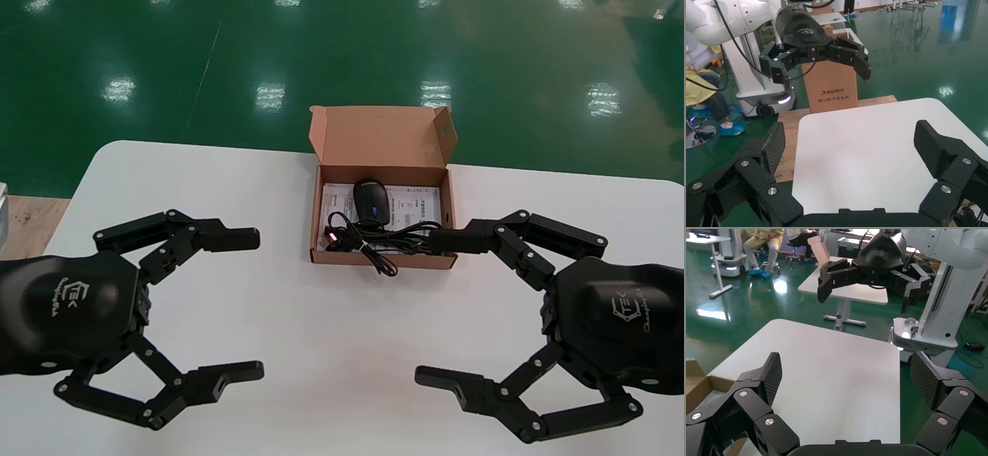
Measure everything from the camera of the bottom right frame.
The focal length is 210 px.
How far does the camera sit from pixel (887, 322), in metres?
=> 2.825
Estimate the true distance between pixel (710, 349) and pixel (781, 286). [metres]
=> 1.912
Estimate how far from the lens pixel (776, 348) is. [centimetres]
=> 80.5
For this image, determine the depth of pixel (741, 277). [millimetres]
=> 3792
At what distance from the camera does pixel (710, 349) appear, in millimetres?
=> 1936
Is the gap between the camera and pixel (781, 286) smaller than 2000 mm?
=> No
